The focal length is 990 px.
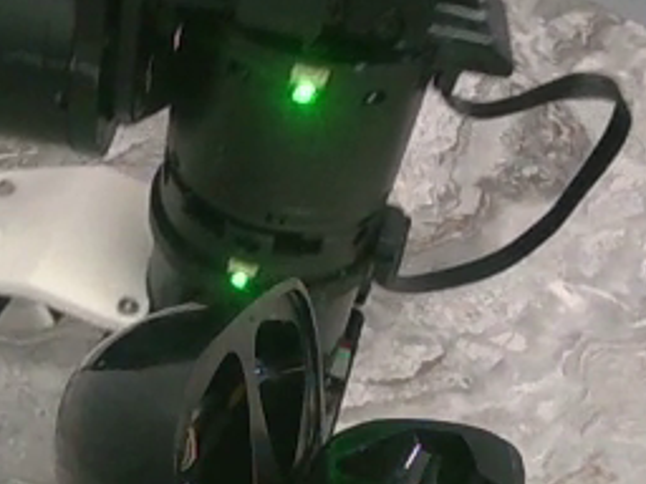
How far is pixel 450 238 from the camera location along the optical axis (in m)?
0.483

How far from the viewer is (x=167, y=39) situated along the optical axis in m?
0.213

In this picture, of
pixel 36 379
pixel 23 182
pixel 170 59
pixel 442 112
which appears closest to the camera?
pixel 170 59

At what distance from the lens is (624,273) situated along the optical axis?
1.593 ft

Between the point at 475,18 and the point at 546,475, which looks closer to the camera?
the point at 475,18

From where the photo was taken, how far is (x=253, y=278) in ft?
0.780

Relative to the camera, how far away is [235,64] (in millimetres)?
201

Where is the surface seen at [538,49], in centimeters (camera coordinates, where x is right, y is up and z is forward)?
(13.8, 12.3, 63.0)

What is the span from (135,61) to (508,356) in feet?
0.891

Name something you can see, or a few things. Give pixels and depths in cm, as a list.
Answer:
- white bracket (36, 240): 27.8 cm
- rounded hinged lid (162, 460): 6.5 cm

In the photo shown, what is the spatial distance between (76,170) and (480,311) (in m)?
0.217

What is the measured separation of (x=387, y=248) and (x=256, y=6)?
0.326 feet

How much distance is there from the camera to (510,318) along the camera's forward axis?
0.450m

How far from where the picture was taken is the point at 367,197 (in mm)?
229

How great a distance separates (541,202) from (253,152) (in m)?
0.328

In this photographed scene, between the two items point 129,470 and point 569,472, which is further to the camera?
point 569,472

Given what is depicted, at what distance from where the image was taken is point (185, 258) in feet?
0.797

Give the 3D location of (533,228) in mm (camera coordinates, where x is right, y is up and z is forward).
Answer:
(101, 7, 473)
